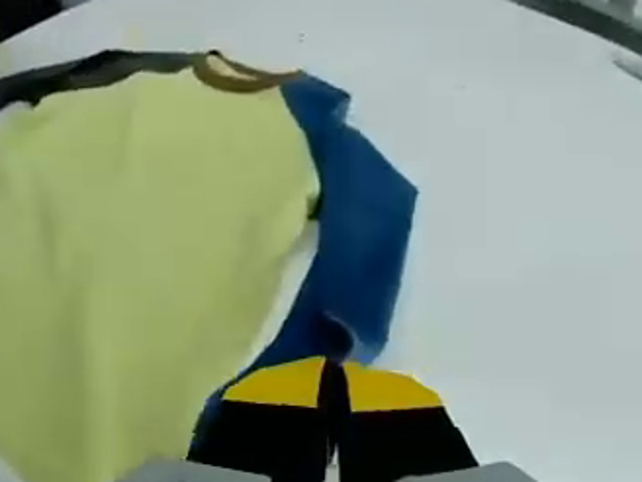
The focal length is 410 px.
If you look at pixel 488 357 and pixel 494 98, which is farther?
pixel 494 98

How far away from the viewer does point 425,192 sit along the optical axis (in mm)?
329

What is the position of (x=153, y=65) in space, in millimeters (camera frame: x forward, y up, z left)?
(426, 199, 199)

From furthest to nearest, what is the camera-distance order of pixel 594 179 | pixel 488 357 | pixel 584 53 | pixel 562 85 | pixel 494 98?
pixel 584 53 > pixel 562 85 > pixel 494 98 > pixel 594 179 > pixel 488 357

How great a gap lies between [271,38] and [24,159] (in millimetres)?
358

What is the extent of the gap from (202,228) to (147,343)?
9.4 cm

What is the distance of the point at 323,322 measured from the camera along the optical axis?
9.46 inches

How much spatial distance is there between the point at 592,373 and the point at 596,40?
887 millimetres

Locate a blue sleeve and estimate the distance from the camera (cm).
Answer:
(357, 220), 28.4 cm

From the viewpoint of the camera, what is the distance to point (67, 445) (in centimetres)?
17.1

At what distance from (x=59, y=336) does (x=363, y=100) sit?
35.5 centimetres

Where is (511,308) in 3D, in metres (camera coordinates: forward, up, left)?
(0.260, -0.050, -0.128)

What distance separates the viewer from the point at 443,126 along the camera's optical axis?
398 mm

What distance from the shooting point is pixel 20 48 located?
1.551 ft

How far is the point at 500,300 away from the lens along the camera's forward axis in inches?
10.36

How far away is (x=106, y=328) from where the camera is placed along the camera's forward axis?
0.727 ft

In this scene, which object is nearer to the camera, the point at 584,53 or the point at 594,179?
the point at 594,179

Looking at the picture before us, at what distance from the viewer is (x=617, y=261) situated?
0.290 metres
